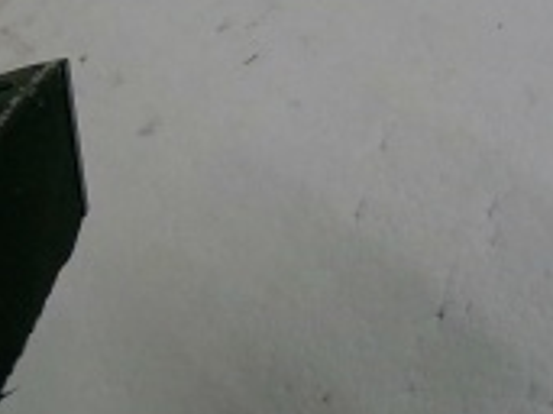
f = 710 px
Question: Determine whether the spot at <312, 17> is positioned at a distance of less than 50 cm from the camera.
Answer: Yes.

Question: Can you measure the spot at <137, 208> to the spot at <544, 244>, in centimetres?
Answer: Approximately 8.8 cm.

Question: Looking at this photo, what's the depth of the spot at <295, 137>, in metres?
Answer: Approximately 0.166 m.

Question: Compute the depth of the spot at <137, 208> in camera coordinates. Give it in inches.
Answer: Approximately 6.2 in.

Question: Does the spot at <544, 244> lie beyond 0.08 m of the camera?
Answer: Yes.

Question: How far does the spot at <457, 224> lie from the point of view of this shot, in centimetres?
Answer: Approximately 15.1 cm.

